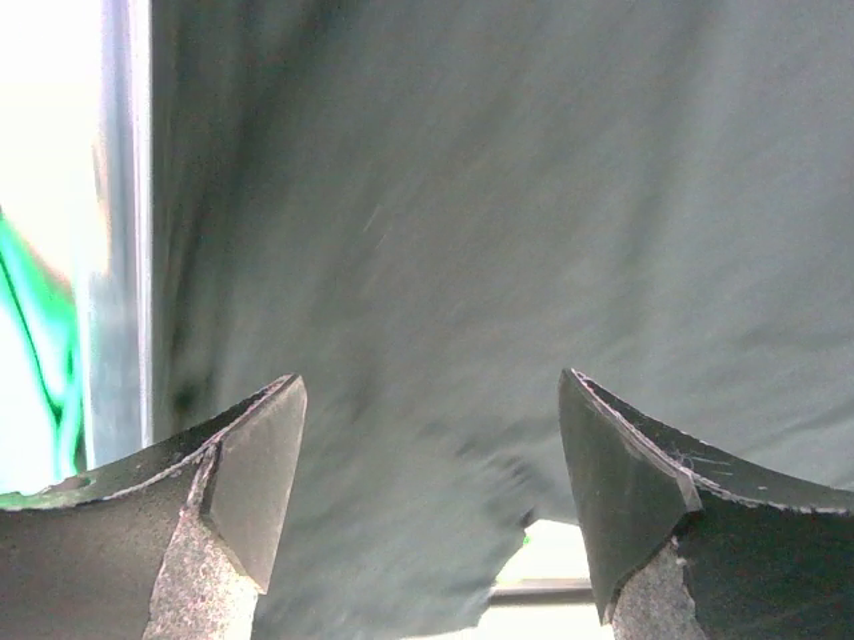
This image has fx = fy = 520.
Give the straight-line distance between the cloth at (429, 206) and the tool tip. 80 millimetres
